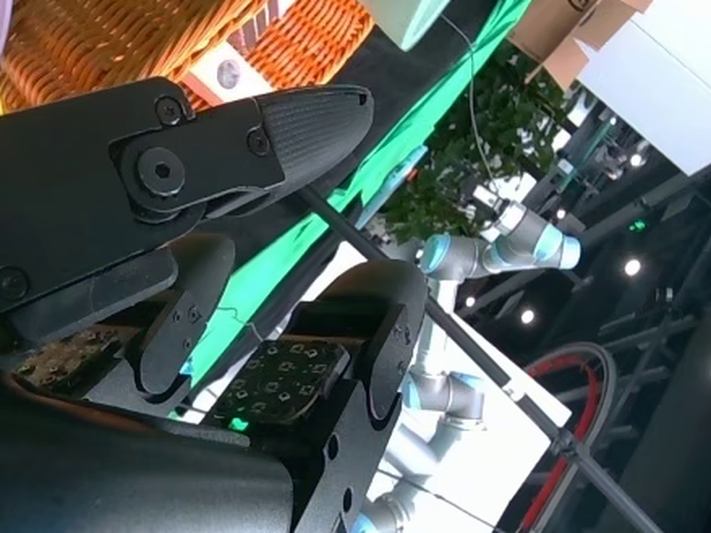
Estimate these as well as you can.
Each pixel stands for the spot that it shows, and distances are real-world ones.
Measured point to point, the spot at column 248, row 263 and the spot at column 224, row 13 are 0.6m apart.
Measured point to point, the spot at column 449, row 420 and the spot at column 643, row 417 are 1.6m apart.
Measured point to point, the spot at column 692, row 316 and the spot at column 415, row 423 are 1.9m apart.
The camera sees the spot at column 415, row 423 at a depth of 1.5m.
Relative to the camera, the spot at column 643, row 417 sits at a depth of 2.7m.
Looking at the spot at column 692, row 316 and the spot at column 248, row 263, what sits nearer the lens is the spot at column 248, row 263.
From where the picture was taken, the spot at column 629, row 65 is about 2.0m away.
